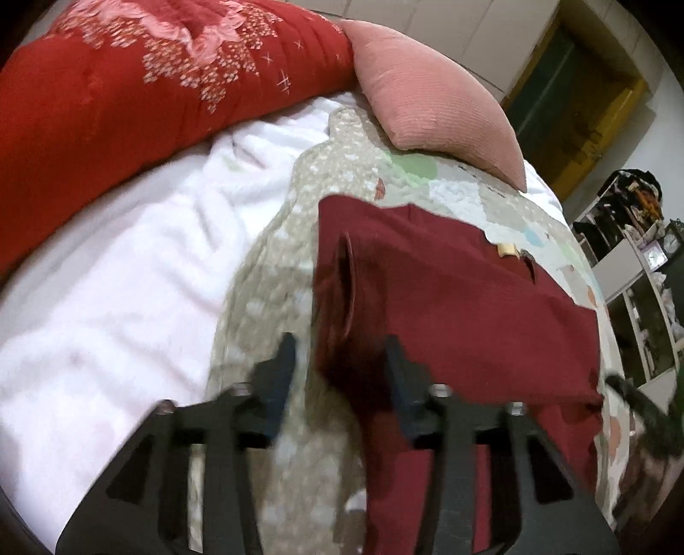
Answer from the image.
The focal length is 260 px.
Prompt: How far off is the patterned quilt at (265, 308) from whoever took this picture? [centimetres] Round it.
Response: roughly 16 cm

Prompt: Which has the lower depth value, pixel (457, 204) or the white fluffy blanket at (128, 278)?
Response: the white fluffy blanket at (128, 278)

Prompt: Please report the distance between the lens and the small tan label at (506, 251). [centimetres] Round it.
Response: roughly 28 cm

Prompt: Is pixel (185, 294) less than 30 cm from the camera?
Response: yep

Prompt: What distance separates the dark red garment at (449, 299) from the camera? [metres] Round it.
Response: roughly 0.18 m

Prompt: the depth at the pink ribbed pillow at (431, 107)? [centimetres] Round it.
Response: roughly 29 cm

